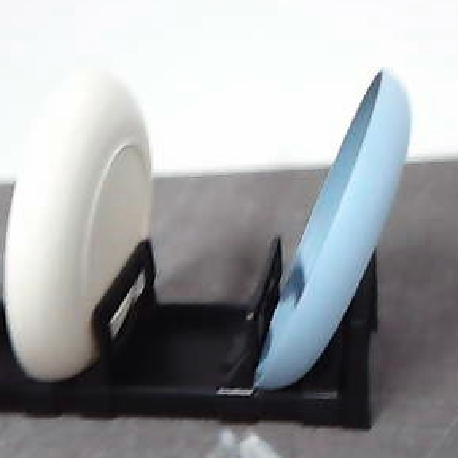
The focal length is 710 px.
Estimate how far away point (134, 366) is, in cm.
50.7
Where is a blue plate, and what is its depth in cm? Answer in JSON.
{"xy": [342, 234], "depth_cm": 35.4}
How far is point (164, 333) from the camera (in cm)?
54.1
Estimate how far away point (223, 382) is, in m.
0.452
